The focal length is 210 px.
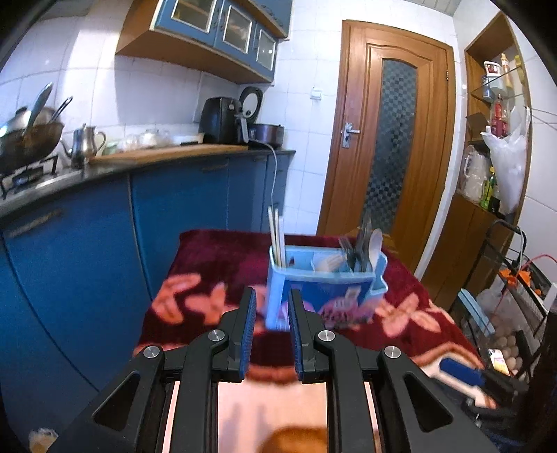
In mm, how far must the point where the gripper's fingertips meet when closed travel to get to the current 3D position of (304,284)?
136

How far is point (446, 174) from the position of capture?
1.079m

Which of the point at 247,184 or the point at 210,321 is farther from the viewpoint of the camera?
the point at 247,184

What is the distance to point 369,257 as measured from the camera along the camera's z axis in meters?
0.319

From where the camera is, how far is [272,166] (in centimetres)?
126.8

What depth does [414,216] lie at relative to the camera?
1.293 metres

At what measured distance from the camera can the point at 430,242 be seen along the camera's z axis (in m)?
1.282

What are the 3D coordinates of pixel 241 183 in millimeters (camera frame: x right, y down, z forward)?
(-157, -264, 997)

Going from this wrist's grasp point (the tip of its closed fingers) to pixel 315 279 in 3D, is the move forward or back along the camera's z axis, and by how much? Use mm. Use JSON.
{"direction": "forward", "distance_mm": 126}

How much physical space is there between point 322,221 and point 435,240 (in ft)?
2.898

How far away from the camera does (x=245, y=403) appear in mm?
193

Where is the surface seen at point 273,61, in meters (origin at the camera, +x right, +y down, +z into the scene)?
(-0.006, -1.302, 1.193)

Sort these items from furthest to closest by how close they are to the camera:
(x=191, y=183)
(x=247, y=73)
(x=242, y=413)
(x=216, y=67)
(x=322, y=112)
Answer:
(x=322, y=112), (x=247, y=73), (x=216, y=67), (x=191, y=183), (x=242, y=413)

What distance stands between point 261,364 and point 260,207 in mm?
1098

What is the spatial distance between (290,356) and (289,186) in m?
1.458

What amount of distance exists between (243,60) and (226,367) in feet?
4.552

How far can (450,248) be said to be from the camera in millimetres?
960

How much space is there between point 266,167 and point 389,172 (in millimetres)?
834

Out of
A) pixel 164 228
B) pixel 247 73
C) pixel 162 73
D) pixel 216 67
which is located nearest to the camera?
pixel 164 228

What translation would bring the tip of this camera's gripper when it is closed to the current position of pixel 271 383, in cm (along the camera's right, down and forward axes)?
(-0.3, 14.2, 9.0)

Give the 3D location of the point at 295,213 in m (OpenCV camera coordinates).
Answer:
(0.168, -0.195, 1.671)

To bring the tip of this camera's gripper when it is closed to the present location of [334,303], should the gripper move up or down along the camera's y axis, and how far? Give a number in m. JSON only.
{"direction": "down", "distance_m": 0.054}

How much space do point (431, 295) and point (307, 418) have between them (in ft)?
4.346

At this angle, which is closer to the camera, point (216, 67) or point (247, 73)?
point (216, 67)

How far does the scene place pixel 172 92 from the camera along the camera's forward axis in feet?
3.002

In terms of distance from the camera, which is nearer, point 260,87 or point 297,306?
point 297,306

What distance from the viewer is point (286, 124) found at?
1.425m
